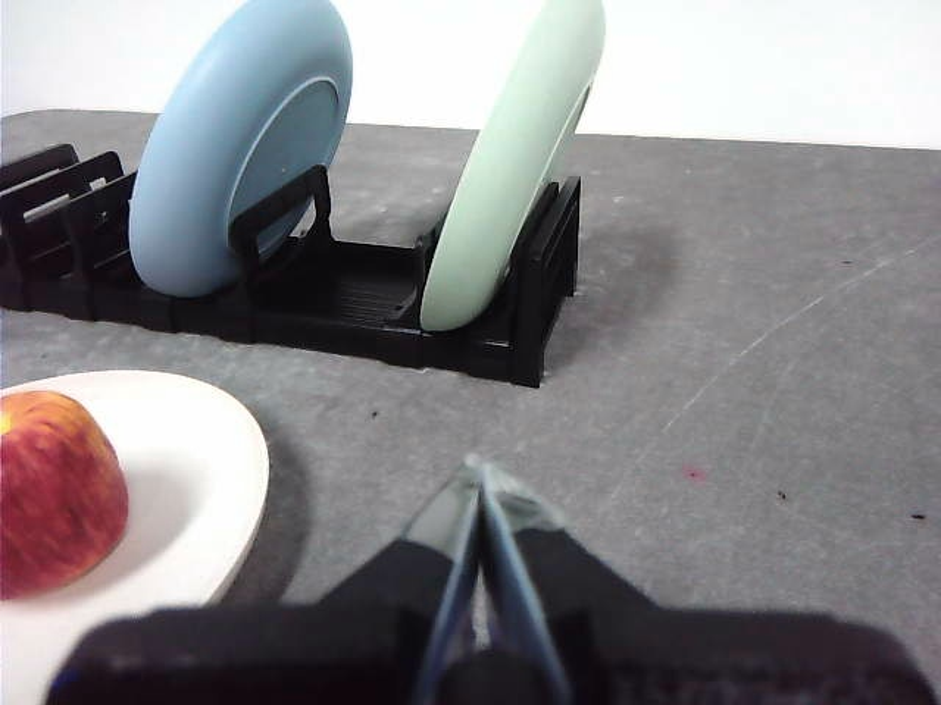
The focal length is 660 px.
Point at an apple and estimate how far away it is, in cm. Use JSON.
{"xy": [63, 491], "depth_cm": 23.4}
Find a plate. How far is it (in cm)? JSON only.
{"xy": [191, 448], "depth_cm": 31.1}
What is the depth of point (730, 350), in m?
0.382
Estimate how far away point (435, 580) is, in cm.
8.5
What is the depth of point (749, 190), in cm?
58.9
